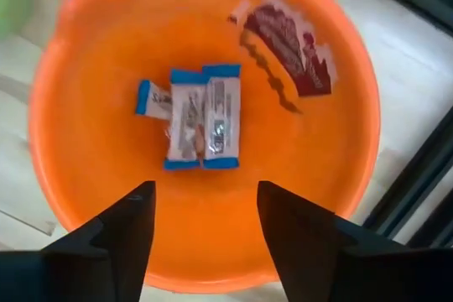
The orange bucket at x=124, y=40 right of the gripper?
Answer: No
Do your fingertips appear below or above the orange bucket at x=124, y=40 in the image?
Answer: Below
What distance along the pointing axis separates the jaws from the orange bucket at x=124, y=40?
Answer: 0.075 m
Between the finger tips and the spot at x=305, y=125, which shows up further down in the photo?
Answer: The finger tips
